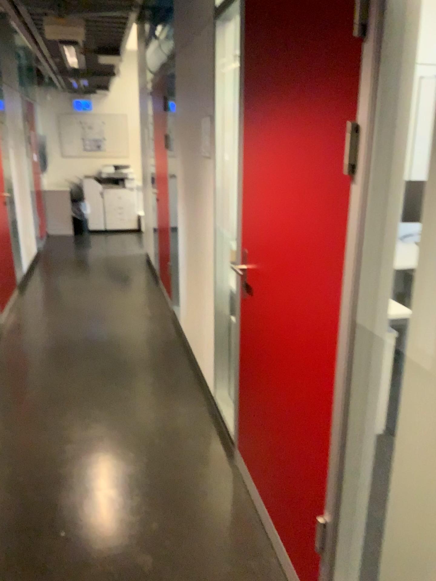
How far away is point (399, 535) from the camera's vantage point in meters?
1.30

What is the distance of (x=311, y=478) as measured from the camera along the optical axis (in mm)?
1606

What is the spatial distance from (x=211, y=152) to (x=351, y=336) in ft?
5.91

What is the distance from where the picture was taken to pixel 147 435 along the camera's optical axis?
275 cm

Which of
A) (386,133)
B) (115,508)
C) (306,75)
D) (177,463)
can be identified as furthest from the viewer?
(177,463)

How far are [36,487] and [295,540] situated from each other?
1.31 meters

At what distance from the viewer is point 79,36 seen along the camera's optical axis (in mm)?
3166

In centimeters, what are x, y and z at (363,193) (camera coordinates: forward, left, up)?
(114, -34, 21)

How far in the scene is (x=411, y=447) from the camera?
121 centimetres

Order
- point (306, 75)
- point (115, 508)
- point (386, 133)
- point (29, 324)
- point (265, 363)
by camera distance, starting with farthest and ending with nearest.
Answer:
point (29, 324)
point (115, 508)
point (265, 363)
point (306, 75)
point (386, 133)

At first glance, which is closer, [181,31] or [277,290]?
[277,290]

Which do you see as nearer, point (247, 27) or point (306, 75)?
point (306, 75)

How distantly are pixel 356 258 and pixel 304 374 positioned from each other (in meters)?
0.54

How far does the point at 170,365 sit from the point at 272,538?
1.79 m

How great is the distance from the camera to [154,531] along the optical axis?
6.81ft

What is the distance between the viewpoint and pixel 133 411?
301 centimetres

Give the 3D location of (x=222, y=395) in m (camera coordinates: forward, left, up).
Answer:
(2.94, -0.03, -0.67)

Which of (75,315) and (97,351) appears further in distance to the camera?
(75,315)

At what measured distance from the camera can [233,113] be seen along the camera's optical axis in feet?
8.10

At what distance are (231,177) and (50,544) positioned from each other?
6.19 feet

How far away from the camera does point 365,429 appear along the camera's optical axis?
1.31m

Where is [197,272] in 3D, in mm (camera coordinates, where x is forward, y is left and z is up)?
(3275, 131, 79)

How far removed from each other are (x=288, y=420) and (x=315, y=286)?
561mm
